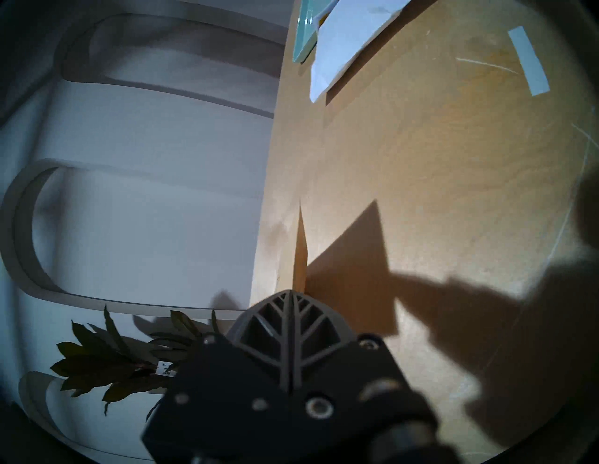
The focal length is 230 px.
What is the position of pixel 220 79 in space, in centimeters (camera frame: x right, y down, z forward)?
(-54.2, -109.6, 152.6)

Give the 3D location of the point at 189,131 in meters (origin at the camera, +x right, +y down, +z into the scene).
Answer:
(-0.625, -0.586, 1.275)

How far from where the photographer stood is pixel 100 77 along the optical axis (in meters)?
1.224

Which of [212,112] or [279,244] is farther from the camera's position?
[212,112]

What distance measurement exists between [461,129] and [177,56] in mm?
2011

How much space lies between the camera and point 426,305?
0.120m

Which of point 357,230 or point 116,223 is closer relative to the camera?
point 357,230

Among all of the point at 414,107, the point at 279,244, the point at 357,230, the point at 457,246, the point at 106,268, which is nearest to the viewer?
the point at 457,246

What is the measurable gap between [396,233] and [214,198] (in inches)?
58.44

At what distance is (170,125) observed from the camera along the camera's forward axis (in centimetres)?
123.6

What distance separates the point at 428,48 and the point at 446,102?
0.168 feet

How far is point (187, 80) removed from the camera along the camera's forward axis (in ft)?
4.739

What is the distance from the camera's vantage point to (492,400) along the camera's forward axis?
7.4cm

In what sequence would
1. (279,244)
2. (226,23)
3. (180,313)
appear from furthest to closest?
(226,23)
(180,313)
(279,244)

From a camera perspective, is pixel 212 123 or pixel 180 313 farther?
pixel 212 123

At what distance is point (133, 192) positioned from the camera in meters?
1.309

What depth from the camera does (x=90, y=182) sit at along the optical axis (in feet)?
3.967

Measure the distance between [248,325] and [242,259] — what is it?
59.60 inches

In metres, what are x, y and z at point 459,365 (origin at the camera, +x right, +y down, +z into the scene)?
(0.080, 0.066, 0.096)

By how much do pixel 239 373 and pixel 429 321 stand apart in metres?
0.106

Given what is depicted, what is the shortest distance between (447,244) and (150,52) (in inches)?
82.97

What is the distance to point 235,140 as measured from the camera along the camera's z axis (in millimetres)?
1373

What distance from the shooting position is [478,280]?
0.096 metres
